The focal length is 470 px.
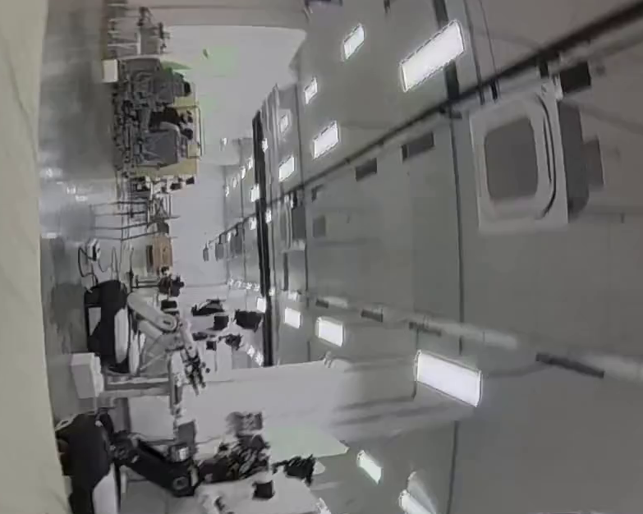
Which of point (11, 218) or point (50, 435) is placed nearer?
point (11, 218)

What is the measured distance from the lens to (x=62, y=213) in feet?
9.91

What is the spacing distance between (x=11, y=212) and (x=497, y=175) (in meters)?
3.69

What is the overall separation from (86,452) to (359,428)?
4.09 m

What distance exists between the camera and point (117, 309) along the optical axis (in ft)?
11.98

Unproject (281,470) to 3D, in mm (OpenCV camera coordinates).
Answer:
(-219, 1289, 2620)

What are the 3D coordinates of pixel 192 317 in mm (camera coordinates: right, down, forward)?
(-1131, 526, 3979)

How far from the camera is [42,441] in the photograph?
74.0cm

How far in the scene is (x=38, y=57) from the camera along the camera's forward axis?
29.29 inches

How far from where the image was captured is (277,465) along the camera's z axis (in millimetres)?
2649

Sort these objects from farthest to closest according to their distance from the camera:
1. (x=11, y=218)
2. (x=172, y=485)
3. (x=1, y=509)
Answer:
(x=172, y=485)
(x=11, y=218)
(x=1, y=509)

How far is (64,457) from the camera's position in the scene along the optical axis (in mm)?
2003

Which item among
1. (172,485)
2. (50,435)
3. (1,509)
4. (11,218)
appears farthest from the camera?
(172,485)

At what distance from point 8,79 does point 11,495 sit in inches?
25.15

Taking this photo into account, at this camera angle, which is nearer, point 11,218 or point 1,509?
point 1,509

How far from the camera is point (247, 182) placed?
7912 mm

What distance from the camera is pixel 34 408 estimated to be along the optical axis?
708mm

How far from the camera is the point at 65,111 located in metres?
3.05

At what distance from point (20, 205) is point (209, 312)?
3.37 meters

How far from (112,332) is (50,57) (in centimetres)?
223.2

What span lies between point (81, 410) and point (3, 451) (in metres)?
3.02

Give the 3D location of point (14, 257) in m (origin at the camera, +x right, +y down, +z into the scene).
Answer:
(-0.490, -0.009, 0.642)

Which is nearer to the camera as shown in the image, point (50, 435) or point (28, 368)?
point (28, 368)
